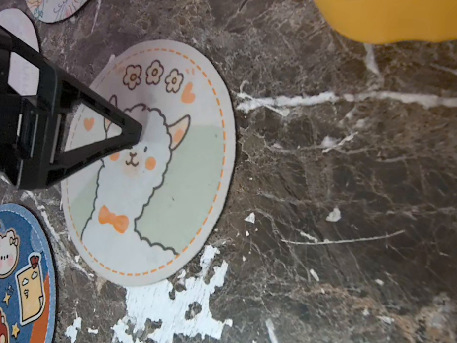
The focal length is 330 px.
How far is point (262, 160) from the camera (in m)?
0.207
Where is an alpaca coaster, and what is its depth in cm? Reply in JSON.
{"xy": [143, 203], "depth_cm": 24.9}
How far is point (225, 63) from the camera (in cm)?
22.8
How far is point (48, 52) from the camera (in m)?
0.332
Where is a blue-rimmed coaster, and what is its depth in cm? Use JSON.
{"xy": [5, 301], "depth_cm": 32.0}
